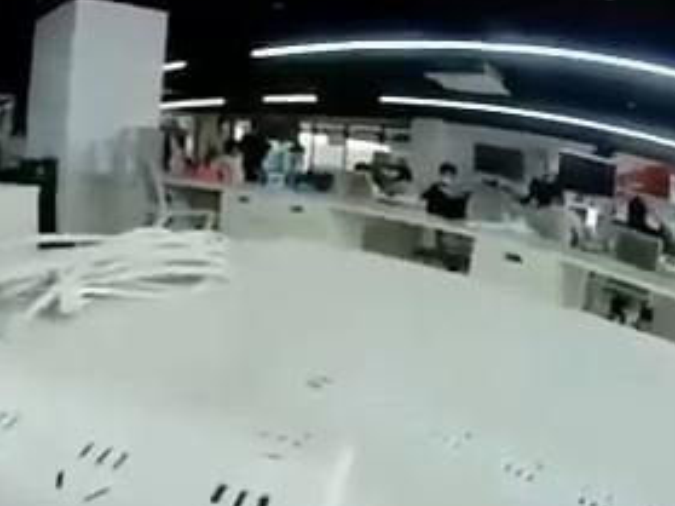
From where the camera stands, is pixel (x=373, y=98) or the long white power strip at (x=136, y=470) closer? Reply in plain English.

From the camera's viewpoint, the closer of pixel (x=373, y=98) and the long white power strip at (x=136, y=470) is the long white power strip at (x=136, y=470).

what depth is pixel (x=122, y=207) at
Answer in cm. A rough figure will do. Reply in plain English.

The camera depth at pixel (x=122, y=207) is 368 centimeters.

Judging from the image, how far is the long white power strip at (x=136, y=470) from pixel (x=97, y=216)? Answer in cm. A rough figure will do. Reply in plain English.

The Euclidean distance from the long white power strip at (x=136, y=470) to pixel (x=97, y=216) measures 447 centimeters.

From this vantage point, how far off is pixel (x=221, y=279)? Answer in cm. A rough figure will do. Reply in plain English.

Seen from the camera, pixel (x=221, y=279) lies at a depth of 50 centimeters.

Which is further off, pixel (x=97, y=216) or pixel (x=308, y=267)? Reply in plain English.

Of pixel (x=97, y=216) and pixel (x=308, y=267), the one with the larger depth is pixel (x=97, y=216).

